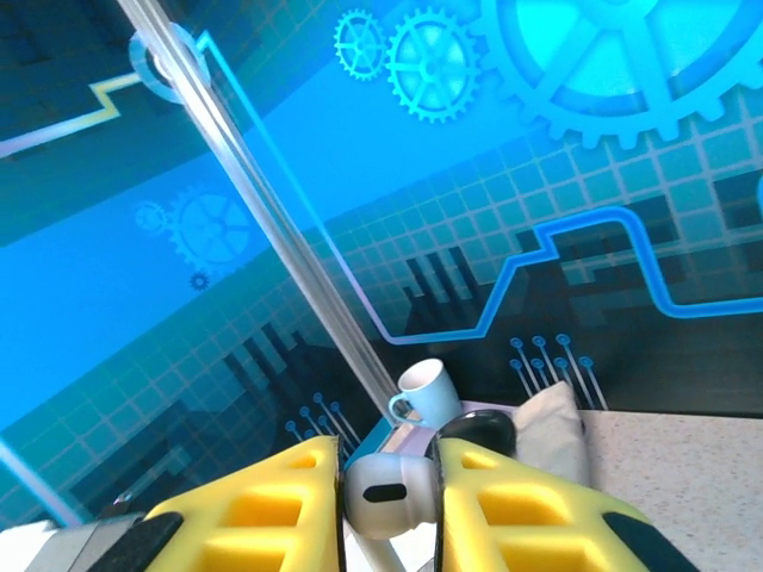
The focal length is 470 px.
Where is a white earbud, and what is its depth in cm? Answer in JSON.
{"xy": [390, 489], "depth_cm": 8.3}
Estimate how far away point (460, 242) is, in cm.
65.7
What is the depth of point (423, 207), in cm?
66.3
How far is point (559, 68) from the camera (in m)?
0.464
